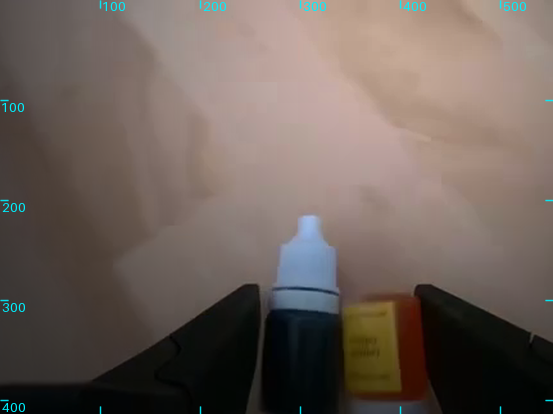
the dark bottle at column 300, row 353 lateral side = left
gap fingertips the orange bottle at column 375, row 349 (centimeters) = 2
